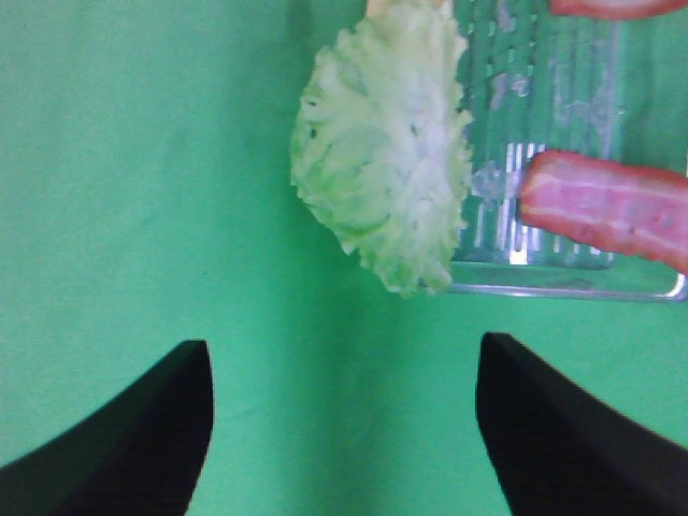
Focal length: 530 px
> Does the extended centerline of the gripper come within 0.05 m of the lettuce? True or false?
true
> Current distance from fingertips to the bacon located at (613,206)?
about 0.205 m
> Estimate depth: the lettuce.
about 0.208 m
